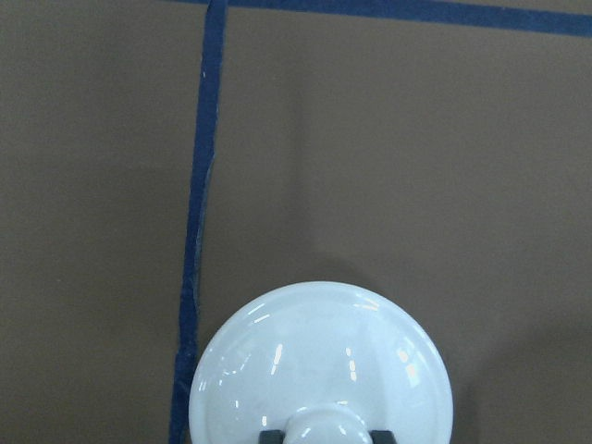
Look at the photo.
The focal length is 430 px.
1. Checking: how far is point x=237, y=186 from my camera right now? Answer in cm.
19.5 centimetres.
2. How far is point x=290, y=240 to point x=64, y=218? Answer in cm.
10.5 centimetres.
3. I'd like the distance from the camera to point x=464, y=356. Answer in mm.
194 millimetres.
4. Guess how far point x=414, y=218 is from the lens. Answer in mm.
193 millimetres.
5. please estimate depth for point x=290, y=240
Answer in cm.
19.5 centimetres.
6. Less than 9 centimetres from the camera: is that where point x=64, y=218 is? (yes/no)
No.
